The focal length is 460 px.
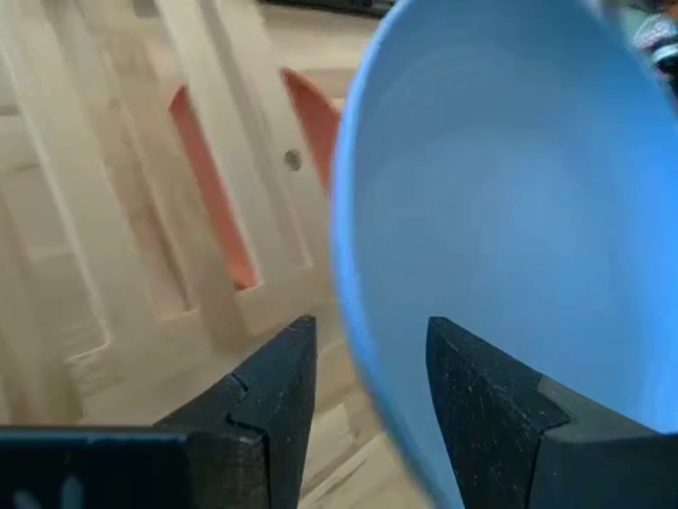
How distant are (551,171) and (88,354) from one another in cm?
18.5

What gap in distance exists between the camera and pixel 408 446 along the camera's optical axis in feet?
0.329

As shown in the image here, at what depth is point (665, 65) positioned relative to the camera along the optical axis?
4.415 ft

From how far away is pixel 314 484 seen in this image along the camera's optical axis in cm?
35.3

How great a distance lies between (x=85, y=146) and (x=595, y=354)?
20.0cm

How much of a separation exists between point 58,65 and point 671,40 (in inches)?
67.49

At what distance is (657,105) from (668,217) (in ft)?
0.164

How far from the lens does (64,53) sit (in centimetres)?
13.5

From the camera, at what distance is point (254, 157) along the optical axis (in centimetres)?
17.4

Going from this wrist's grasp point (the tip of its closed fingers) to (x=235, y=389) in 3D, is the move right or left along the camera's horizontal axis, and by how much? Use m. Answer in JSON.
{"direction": "left", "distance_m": 0.025}

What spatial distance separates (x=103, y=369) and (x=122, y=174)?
5.8 cm

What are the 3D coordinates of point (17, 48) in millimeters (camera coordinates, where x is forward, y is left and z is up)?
(126, 90, 57)

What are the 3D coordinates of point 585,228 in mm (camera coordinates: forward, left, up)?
(199, -108, 11)

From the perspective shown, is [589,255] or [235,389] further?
[589,255]

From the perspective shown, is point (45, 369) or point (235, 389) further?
point (45, 369)

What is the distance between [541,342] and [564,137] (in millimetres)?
91

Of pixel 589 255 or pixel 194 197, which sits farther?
pixel 589 255

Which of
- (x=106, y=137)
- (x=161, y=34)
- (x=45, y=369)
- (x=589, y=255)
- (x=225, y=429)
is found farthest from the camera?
(x=589, y=255)

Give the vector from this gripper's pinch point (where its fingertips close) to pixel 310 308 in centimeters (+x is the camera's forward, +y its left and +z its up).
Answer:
(6.6, 2.1, -0.1)

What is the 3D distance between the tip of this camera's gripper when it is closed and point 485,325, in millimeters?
66

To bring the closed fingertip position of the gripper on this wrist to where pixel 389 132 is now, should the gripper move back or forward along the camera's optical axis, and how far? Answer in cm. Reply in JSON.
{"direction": "forward", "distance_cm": 3.7}

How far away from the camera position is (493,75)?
17.8 cm

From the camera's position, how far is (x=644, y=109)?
7.93 inches

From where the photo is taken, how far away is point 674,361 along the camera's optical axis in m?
0.194

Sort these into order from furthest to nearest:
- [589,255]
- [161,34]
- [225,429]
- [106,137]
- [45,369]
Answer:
[589,255]
[161,34]
[106,137]
[45,369]
[225,429]

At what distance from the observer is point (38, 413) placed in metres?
0.112

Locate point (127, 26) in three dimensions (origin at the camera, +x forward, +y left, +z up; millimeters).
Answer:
(150, 70, 75)
